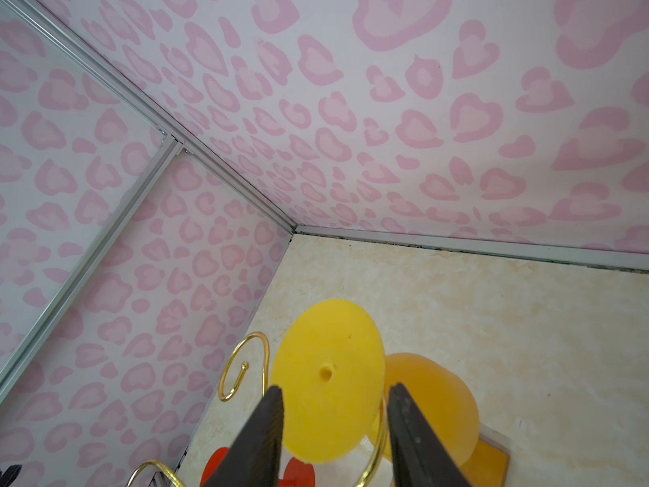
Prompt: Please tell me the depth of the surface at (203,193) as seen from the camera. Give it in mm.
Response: 746 millimeters

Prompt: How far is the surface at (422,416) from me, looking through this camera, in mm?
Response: 76 millimeters

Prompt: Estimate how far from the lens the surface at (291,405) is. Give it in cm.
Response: 14.7 centimeters

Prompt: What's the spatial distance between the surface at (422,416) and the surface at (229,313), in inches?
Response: 32.7 inches

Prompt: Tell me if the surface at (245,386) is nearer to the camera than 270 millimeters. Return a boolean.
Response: false

